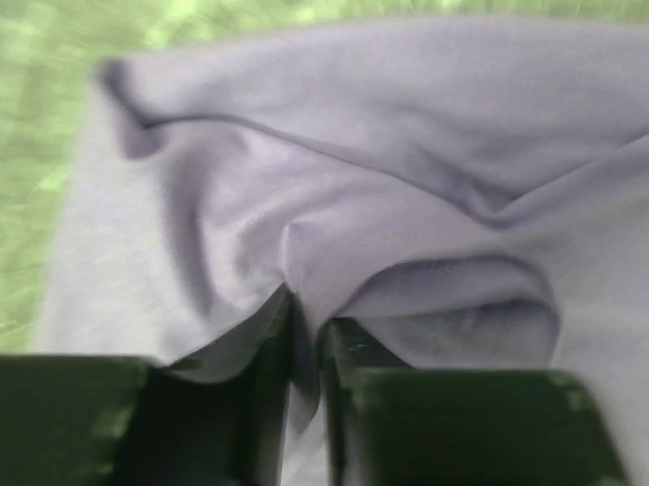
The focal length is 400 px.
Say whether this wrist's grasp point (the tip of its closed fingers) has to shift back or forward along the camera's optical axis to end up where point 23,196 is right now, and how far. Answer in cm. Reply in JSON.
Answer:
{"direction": "forward", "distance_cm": 2.7}

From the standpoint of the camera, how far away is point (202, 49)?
148 millimetres

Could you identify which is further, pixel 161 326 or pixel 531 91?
pixel 161 326

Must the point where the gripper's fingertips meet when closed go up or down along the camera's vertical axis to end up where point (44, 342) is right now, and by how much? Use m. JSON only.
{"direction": "down", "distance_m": 0.028}

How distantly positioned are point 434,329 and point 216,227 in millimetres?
96

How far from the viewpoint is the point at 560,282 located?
0.505 ft

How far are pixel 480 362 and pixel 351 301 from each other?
0.209 feet

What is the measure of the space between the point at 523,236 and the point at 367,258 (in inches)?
2.37

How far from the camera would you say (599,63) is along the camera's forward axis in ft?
0.451

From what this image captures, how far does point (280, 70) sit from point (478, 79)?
72 mm

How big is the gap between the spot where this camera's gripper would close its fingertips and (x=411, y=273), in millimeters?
39

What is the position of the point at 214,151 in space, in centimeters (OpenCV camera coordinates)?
(-4.3, -3.7, 15.6)

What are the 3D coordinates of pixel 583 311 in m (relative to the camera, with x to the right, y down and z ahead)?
(0.103, 0.026, 0.156)

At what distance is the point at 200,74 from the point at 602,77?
145 millimetres

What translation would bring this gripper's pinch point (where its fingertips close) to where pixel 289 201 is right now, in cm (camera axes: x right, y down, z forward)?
(-0.7, -3.4, 0.2)

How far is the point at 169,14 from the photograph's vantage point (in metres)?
0.154

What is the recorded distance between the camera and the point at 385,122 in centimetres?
15.1

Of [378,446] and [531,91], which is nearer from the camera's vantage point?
[378,446]

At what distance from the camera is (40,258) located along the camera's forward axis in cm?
18.2

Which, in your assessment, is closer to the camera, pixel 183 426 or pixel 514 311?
pixel 183 426

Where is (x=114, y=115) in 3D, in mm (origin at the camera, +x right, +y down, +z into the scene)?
(-82, -51, 154)

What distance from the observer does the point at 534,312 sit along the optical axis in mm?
157

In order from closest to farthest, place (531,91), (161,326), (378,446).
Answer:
(378,446), (531,91), (161,326)

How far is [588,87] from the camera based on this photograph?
14.0cm

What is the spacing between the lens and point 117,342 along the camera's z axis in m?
0.175

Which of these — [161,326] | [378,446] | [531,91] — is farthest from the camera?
[161,326]

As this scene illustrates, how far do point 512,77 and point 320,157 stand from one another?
7.5 centimetres
